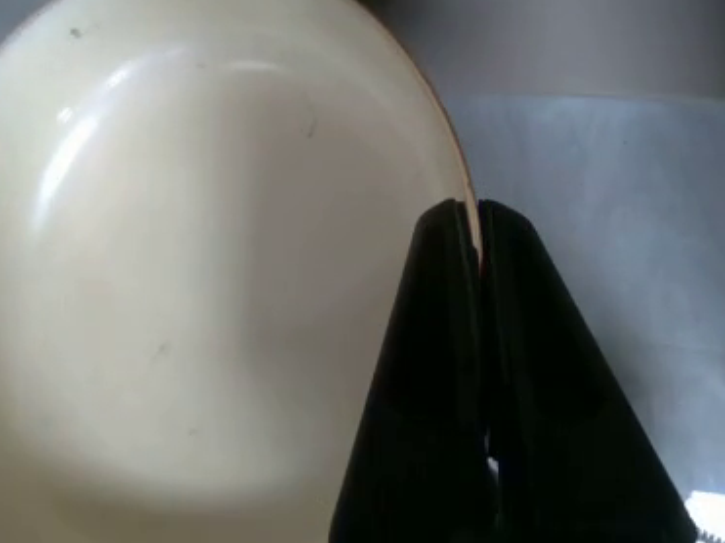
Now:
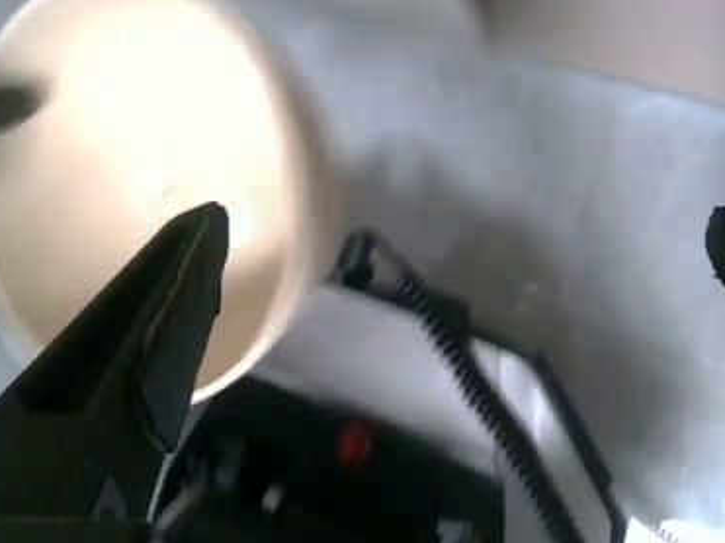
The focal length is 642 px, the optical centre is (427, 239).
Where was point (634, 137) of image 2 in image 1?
[545, 143]
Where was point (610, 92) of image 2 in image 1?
[514, 106]
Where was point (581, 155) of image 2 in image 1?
[501, 170]
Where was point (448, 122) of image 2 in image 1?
hidden
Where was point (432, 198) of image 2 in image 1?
hidden
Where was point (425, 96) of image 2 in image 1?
hidden
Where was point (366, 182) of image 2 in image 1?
hidden
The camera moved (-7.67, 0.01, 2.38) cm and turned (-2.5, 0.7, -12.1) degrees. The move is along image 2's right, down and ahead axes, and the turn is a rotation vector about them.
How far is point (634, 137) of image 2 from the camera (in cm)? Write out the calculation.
In image 1: (545, 143)
Lens distortion: small
Without the rotation = (545, 143) rotated by (2.5, -0.7, 12.1) degrees = (558, 141)
Shift in x = 558 - 634 = -76 px
Pixels from centre = 558 - 427 = 131 px
Depth = (focal length * move right - pixels from centre * move ahead) / shift = (642 * (-7.67) - 131 * 2.38) / (-76) = (-4924.14 - 311.78) / (-76) = -5235.92 / (-76) = 68.9 cm
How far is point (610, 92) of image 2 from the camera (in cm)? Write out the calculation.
In image 1: (514, 106)
Lens distortion: small
Without the rotation = (514, 106) rotated by (2.5, -0.7, 12.1) degrees = (536, 98)
Shift in x = 536 - 610 = -74 px
Pixels from centre = 536 - 427 = 109 px
Depth = (focal length * move right - pixels from centre * move ahead) / shift = (642 * (-7.67) - 109 * 2.38) / (-74) = (-4924.14 - 259.42) / (-74) = -5183.56 / (-74) = 70.0 cm
